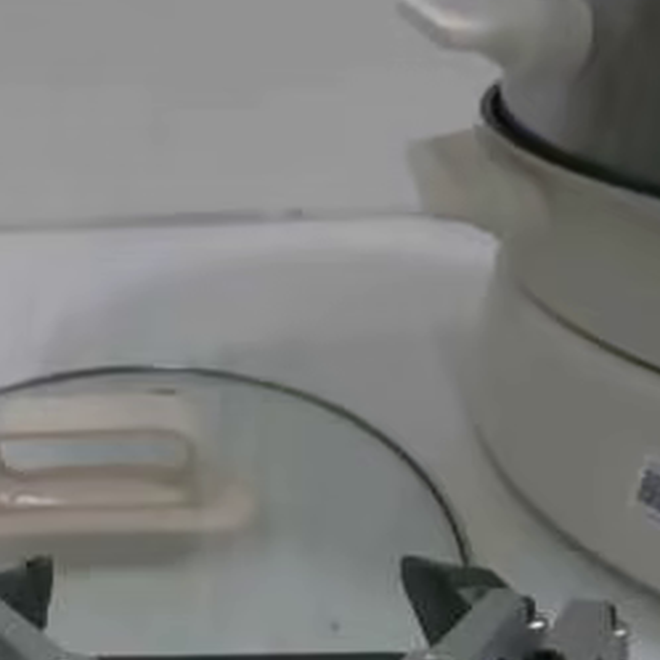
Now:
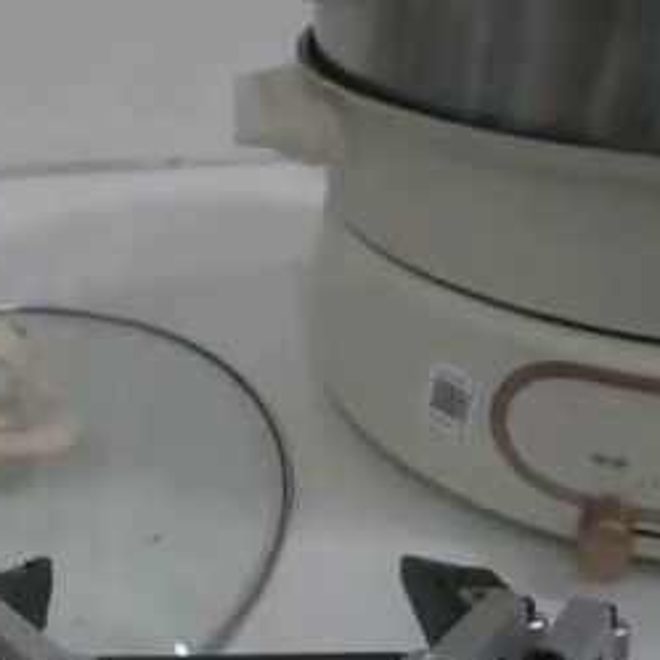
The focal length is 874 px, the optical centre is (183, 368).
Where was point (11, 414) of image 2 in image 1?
[185, 491]
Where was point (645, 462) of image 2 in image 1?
out of view
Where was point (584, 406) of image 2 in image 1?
out of view
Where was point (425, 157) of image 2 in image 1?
[650, 240]
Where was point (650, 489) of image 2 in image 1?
out of view
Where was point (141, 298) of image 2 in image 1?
[286, 359]
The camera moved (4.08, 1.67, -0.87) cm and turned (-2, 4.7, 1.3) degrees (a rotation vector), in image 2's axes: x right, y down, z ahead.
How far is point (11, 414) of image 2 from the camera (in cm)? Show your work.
In image 1: (185, 491)
Lens distortion: small
With the camera's turn undone = (185, 491) rotated by (2, -4.7, -1.3) degrees = (116, 461)
Parallax in x = 116 - 11 = 105 px
Pixels from centre = 116 - 183 = -67 px
Depth = (focal length * move right - pixels from centre * move ahead) / parallax = (874 * 4.08 - (-67) * (-0.87)) / 105 = (3565.92 - 58.29) / 105 = 3507.63 / 105 = 33.4 cm
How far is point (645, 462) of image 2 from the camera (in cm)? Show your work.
In image 1: out of view, so can't triangulate
Estimated depth ~ 27.5 cm
